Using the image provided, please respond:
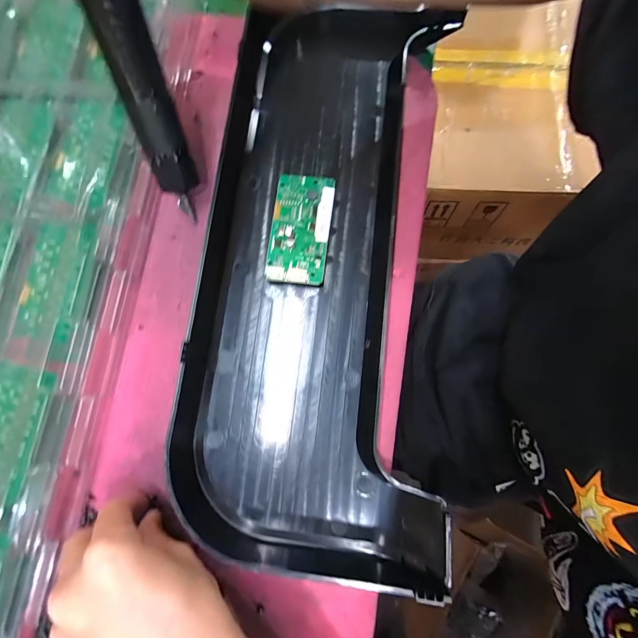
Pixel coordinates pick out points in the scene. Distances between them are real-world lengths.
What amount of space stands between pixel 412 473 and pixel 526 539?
488mm

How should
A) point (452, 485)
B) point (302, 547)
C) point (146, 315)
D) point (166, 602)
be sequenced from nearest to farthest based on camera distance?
point (166, 602)
point (302, 547)
point (146, 315)
point (452, 485)

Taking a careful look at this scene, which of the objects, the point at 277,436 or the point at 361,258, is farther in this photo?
the point at 361,258

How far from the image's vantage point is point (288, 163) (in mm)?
303

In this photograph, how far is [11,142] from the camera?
29.8cm

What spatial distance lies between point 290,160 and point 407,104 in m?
0.121

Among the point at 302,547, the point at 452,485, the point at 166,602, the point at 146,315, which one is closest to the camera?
the point at 166,602

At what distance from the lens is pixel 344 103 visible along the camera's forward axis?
345 mm

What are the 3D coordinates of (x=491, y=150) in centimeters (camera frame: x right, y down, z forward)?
(29.4, -28.6, 58.7)

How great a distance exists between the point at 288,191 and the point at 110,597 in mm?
288

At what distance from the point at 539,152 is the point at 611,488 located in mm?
557

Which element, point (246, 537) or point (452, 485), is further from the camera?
point (452, 485)

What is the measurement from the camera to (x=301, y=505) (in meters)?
0.242

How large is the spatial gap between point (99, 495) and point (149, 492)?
40 millimetres

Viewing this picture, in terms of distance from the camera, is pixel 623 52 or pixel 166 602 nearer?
pixel 166 602

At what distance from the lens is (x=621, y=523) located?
0.206m

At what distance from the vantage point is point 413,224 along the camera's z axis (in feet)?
0.959

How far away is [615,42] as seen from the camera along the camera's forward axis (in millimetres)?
237

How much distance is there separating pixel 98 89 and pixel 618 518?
1.643 feet

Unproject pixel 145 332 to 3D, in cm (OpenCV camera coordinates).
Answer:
(-14.4, 1.2, 27.8)

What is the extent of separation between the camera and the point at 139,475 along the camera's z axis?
0.252 metres

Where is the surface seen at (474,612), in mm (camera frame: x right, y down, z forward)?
(369, 696, 775)

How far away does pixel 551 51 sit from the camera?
0.621 meters
